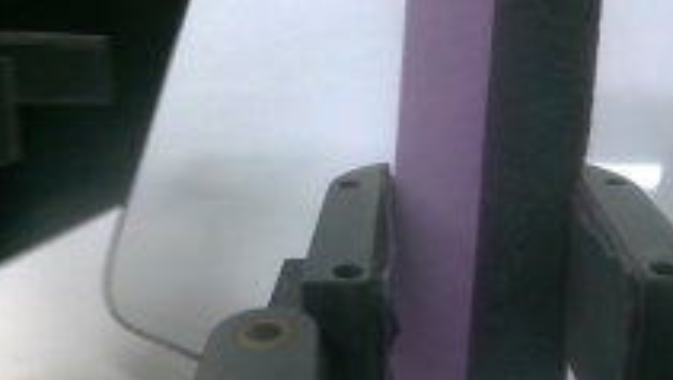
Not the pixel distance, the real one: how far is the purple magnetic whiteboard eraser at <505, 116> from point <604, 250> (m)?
0.020m
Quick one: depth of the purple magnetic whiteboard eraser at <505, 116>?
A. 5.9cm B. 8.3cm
B
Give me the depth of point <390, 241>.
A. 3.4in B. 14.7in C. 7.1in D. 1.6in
A
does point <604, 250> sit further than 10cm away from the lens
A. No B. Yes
A
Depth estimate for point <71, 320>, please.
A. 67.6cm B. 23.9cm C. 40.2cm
C
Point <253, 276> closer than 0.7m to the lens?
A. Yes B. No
A
